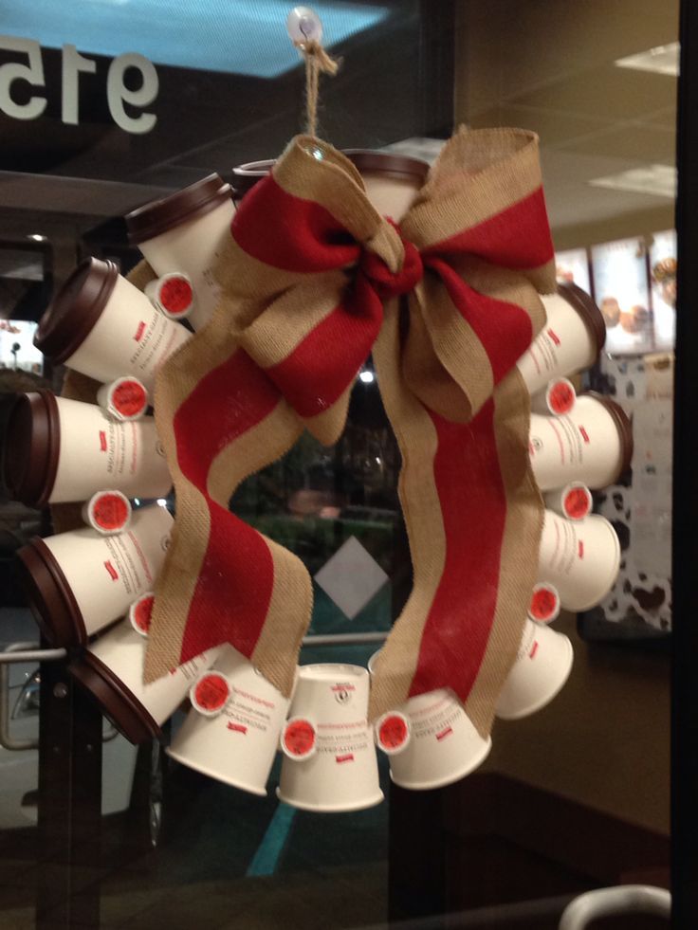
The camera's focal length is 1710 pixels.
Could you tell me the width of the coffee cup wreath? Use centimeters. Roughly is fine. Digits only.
51
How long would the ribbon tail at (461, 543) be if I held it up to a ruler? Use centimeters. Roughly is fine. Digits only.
38
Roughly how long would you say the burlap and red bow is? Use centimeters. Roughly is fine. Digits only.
49
